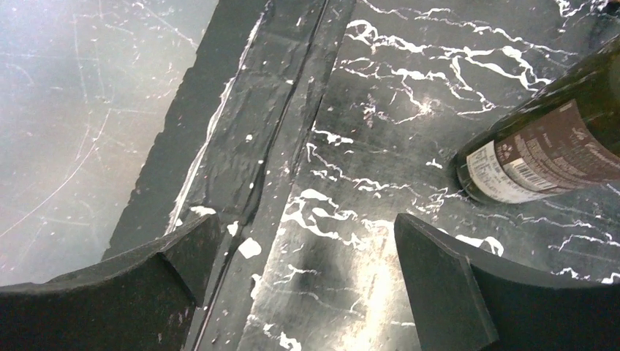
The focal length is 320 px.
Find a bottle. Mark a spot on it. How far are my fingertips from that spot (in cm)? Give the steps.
Where the fingertips would meet: at (306, 219), depth ~ 14.9 cm
Bottle: at (545, 153), depth ~ 19.5 cm
Forward = object depth - fingertip depth = 19.5 - 14.9 = 4.6 cm
Right of the fingertips ~ 14.8 cm
Down from the fingertips ~ -3.4 cm
Total distance = sqrt(forward**2 + right**2 + down**2) = sqrt(4.6**2 + 14.8**2 + (-3.4)**2) = 15.9 cm
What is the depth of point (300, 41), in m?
0.365
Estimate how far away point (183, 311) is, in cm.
10.7
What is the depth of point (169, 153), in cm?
33.5
